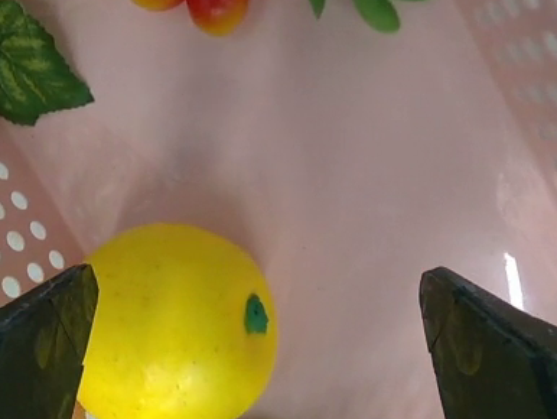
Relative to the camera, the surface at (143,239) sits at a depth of 19.4 centimetres.
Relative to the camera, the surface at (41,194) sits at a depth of 25.0 centimetres.
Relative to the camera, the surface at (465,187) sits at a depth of 22.5 centimetres.
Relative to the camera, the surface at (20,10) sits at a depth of 22.0 centimetres.
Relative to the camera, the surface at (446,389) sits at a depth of 13.1 centimetres.
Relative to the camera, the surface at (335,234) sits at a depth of 23.8 centimetres.
